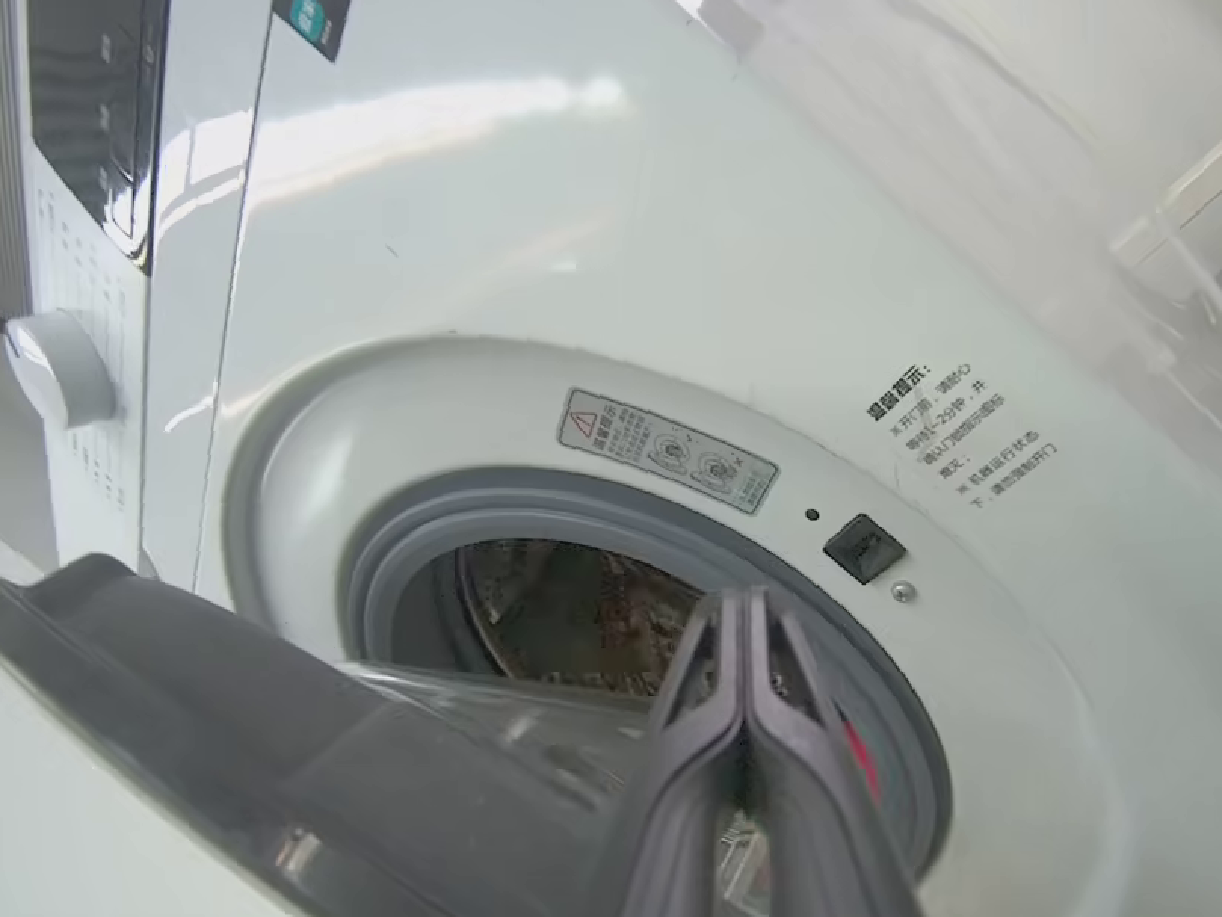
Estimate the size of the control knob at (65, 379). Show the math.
Physical span ≈ 5.2 cm
Edges: (33, 314), (88, 425)
Span in the image = √((88 - 33)² + (425 - 314)²) = 124 px
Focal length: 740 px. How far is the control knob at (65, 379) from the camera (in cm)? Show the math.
Depth = focal length · physical span / span in the image = 740 · 5.2 / 124 = 31.0 cm
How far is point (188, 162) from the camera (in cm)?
24.1
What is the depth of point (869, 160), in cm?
18.2
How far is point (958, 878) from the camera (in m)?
0.348
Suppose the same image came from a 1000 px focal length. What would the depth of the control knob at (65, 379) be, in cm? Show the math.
Depth = focal length · physical span / span in the image = 1000 · 5.2 / 124 = 41.9 cm
